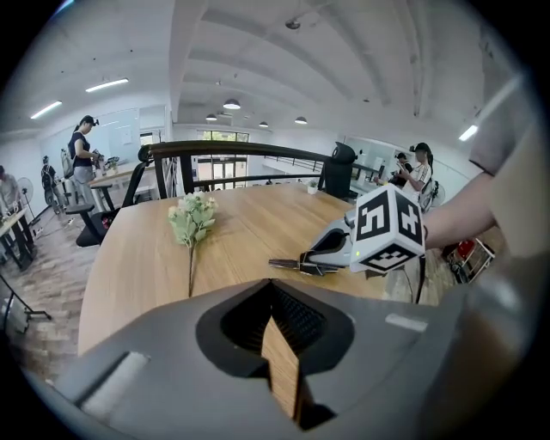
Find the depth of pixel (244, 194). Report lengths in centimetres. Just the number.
68.0
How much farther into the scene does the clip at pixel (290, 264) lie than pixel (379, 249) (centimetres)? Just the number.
16.9
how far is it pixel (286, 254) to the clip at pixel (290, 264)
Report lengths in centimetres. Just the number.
5.7
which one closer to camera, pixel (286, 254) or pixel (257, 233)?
pixel (286, 254)
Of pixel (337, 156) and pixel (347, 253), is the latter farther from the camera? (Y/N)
N
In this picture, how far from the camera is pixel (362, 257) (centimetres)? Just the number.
13.4
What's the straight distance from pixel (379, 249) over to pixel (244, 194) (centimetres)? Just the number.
64.2
